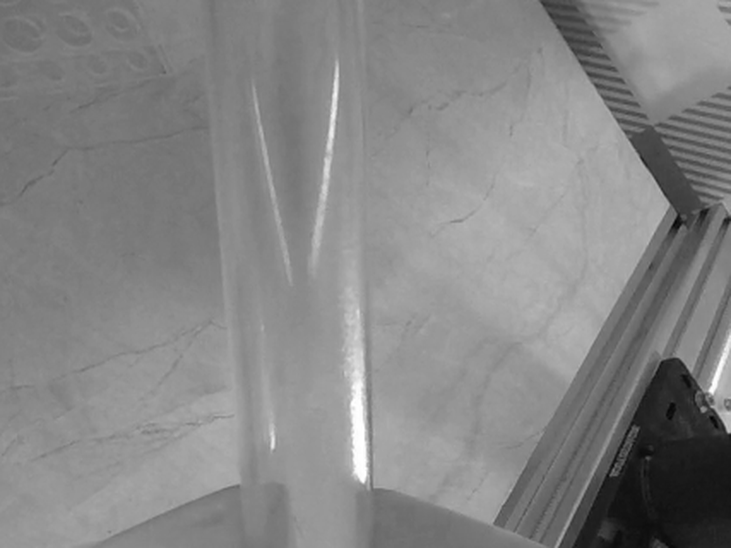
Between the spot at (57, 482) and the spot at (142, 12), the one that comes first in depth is the spot at (57, 482).
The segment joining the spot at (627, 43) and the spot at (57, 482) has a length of 22.3 in.
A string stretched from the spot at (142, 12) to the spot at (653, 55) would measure 18.0 in.
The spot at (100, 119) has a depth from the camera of 10.2 in.
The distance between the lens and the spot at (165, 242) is 10.3 in.
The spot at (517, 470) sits 13.8 in from the camera.
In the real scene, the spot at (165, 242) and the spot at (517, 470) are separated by 8.4 in, point to point.
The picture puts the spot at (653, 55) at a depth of 23.1 in.
